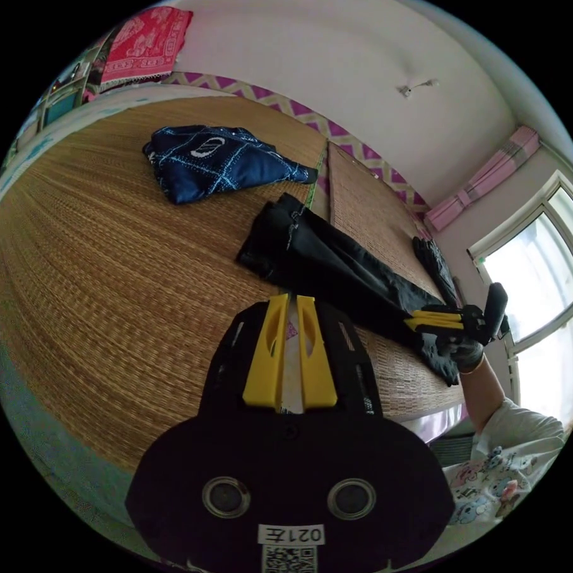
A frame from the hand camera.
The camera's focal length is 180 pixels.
Operator: Does the camera see pixel (148, 262) at a greater distance than pixel (308, 150)? Answer in JSON.
Robot: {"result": false}
Operator: Does the camera see pixel (336, 219) at a greater distance than pixel (252, 272)? Answer in JSON.
Robot: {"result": true}
Operator: Does the camera see pixel (166, 280) at a greater distance than pixel (361, 166)? Answer in JSON.
Robot: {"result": false}
Operator: Length of the straight line joining pixel (314, 179) and pixel (148, 262) (centimeters)? Roughly is fine. Answer in JSON.
Robot: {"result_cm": 50}
Operator: Camera distance of pixel (314, 179) (centimeters)? Roughly is fine. Answer in JSON.
Robot: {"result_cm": 50}
Operator: What's the distance between pixel (166, 280) and pixel (336, 219) (centimeters)? Roughly is fine. Answer in JSON.
Robot: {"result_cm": 52}
Operator: How far off is pixel (252, 272) from pixel (308, 150) (centimeters)? Roughly is fine. Answer in JSON.
Robot: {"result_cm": 100}
